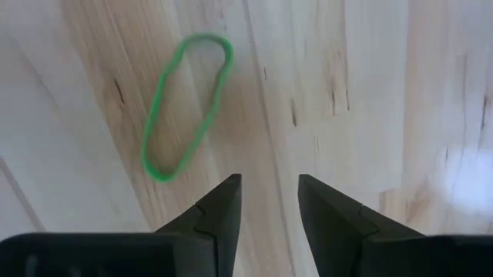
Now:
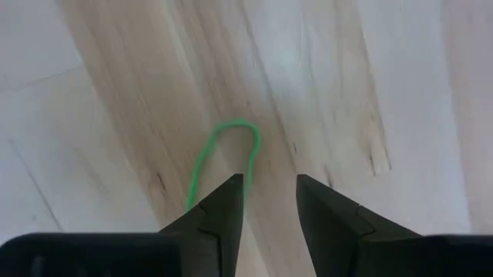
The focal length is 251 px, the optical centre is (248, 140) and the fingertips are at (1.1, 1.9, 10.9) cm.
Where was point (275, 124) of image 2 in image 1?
[247, 42]
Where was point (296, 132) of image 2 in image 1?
[267, 57]
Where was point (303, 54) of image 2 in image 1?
out of view
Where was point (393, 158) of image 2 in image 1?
[352, 99]
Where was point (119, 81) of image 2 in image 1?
out of view
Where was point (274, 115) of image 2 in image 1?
[247, 32]
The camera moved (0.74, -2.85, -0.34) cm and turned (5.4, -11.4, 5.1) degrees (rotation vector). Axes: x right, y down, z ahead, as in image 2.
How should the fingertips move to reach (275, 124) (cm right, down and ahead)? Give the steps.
In image 1: (247, 42)
Lens distortion: small
Corrected for the turn = (247, 42) rotated by (-5.4, 11.4, -5.1) degrees = (289, 65)
Parallax in y = 65 - 124 = -59 px
Pixels from centre = 65 - 140 = -75 px
Depth = (focal length * move down - pixels from centre * move ahead) / parallax = (251 * (-2.85) - (-75) * (-0.34)) / (-59) = (-715.35 - 25.5) / (-59) = -740.85 / (-59) = 12.6 cm
Right of the camera = (x - centre x) * depth / focal length = (275 - 248) * 12.6 / 251 = 1.4 cm
Down from the camera = (y - centre y) * depth / focal length = (124 - 140) * 12.6 / 251 = -0.8 cm
Offset = (right, down, depth) - fingertips = (1.4, -0.8, 12.6) - (1.1, 1.9, 10.9) = (0.3, -2.7, 1.7) cm
Would closing now pinch that exact spot? no
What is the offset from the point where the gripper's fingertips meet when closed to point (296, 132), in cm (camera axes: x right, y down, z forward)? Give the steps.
In image 1: (267, 57)
Lens distortion: small
Corrected for the turn = (267, 57) rotated by (-5.4, 11.4, -5.1) degrees = (311, 77)
Parallax in y = 77 - 132 = -55 px
Pixels from centre = 77 - 140 = -63 px
Depth = (focal length * move down - pixels from centre * move ahead) / parallax = (251 * (-2.85) - (-63) * (-0.34)) / (-55) = (-715.35 - 21.42) / (-55) = -736.77 / (-55) = 13.4 cm
Right of the camera = (x - centre x) * depth / focal length = (296 - 248) * 13.4 / 251 = 2.6 cm
Down from the camera = (y - centre y) * depth / focal length = (132 - 140) * 13.4 / 251 = -0.4 cm
Offset = (right, down, depth) - fingertips = (2.6, -0.4, 13.4) - (1.1, 1.9, 10.9) = (1.5, -2.3, 2.5) cm
Would closing now pinch that exact spot? no
